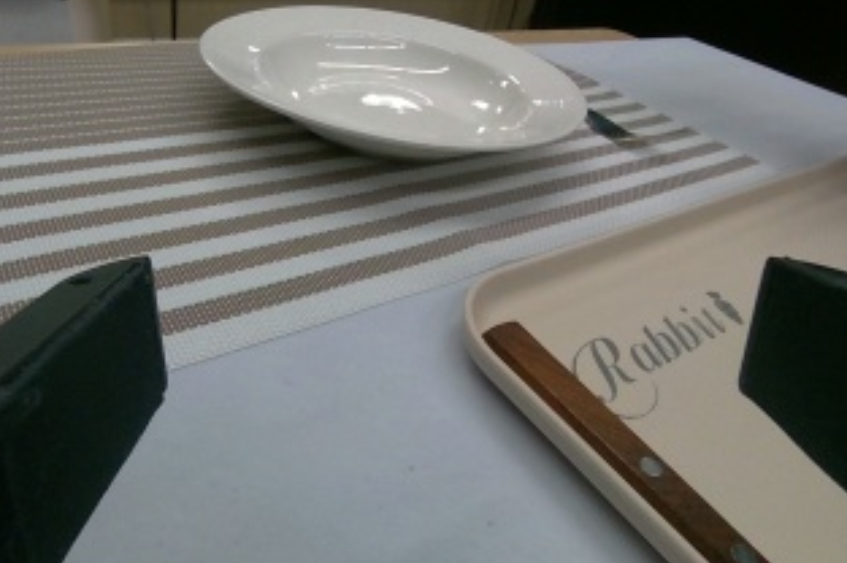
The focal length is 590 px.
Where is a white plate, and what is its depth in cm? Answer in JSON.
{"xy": [407, 85], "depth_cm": 37.9}
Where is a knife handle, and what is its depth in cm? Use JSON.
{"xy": [610, 437], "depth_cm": 16.5}
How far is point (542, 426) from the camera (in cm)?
16.8
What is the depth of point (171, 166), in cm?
26.8
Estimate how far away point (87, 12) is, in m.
1.449
